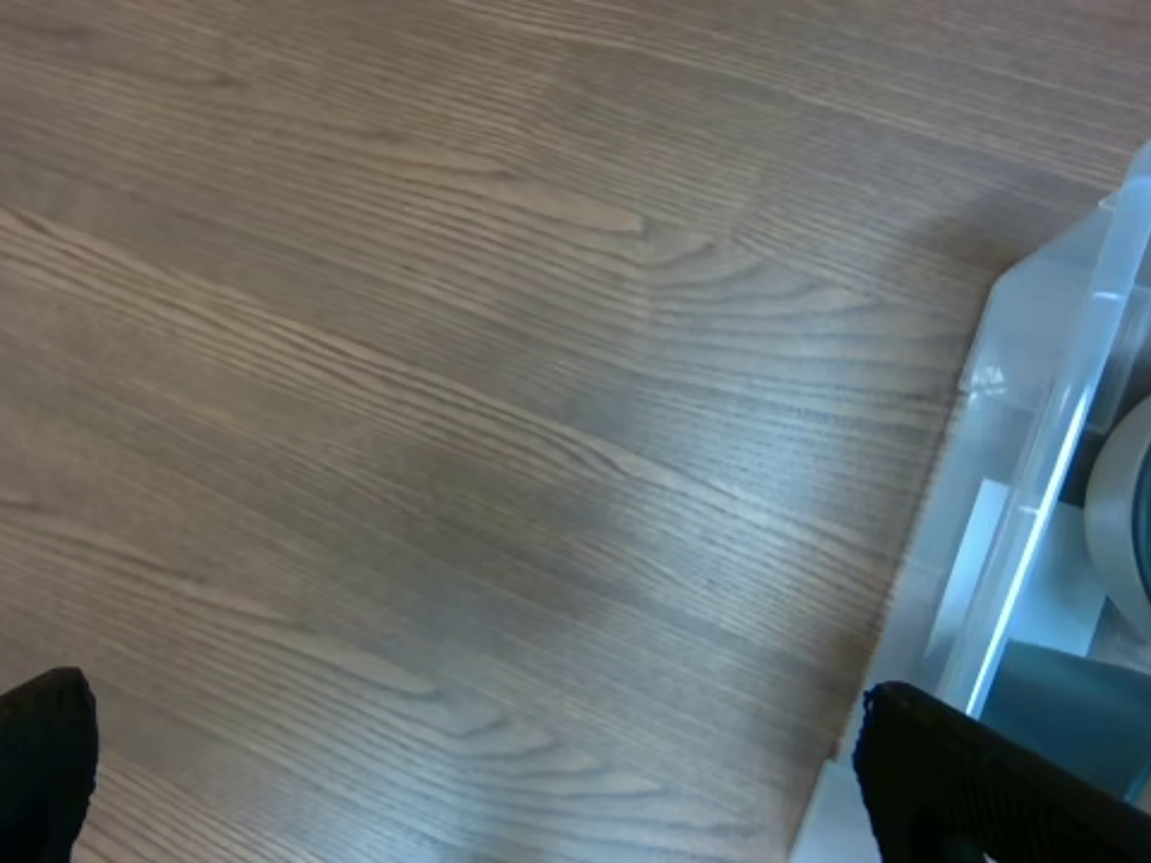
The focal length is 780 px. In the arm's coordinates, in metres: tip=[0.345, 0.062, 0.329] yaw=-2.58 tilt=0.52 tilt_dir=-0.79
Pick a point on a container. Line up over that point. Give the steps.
Container: pixel (1118, 310)
Going straight down, the gripper lands at: (556, 525)
Offset right in the image ≈ 0.200 m
Offset up in the image ≈ 0.088 m
Image right, in the arm's axes = (cos(yaw), sin(yaw)) = (cos(-2.58), sin(-2.58)) = (-0.846, -0.533)
Image up, in the arm's axes = (-sin(yaw), cos(yaw)) = (0.533, -0.846)
Move = offset right × image right + offset up × image up = 0.200 × (-0.846, -0.533) + 0.088 × (0.533, -0.846) = (-0.122, -0.181) m
Target = tip + move = (0.345, 0.062) + (-0.122, -0.181) = (0.223, -0.119) m
Distance to move = √((-0.122)² + (-0.181)²) = 0.218 m
Lined up already (within 0.02 m)? 0.218 ≥ 0.02, so no
